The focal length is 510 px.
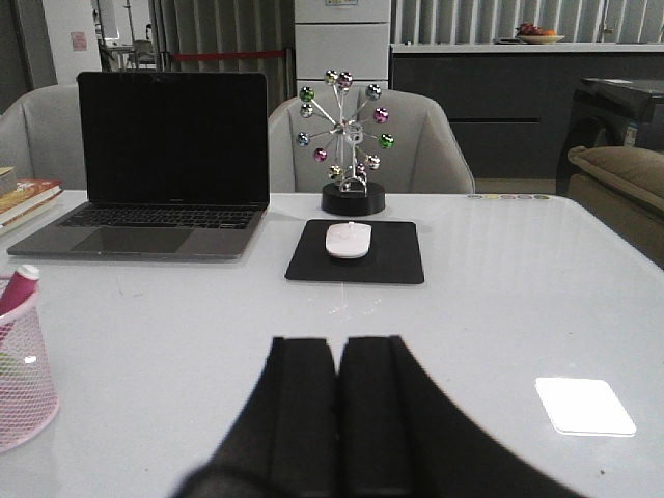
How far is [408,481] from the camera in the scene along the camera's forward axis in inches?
3.01

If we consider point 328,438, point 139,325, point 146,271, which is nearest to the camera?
point 328,438

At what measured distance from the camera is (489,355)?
455mm

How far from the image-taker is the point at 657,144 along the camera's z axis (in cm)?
162.6

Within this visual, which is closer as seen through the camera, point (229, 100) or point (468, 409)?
point (468, 409)

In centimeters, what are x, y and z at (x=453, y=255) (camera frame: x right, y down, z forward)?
(16.0, 2.4, 65.5)

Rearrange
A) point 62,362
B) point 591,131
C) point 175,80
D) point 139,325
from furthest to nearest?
point 591,131 → point 175,80 → point 139,325 → point 62,362

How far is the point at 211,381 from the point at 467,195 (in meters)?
0.60

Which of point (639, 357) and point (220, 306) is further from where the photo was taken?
point (220, 306)

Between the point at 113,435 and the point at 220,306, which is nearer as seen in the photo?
the point at 113,435

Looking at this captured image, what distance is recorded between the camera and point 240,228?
0.74 m

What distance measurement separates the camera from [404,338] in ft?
1.55

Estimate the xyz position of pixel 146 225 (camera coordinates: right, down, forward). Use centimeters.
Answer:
(-26.6, -1.7, 75.0)

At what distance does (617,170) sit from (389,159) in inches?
30.40

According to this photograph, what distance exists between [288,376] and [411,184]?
3.163 ft

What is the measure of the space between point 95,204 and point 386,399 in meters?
0.84

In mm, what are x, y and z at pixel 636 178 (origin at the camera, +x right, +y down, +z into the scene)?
(797, -150, 1336)

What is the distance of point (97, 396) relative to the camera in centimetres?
40.4

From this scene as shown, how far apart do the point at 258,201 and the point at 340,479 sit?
0.77 metres

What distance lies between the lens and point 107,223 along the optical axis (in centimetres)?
75.9

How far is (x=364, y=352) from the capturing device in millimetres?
107

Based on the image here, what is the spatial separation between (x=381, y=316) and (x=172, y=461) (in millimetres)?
242

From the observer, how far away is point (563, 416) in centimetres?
38.5
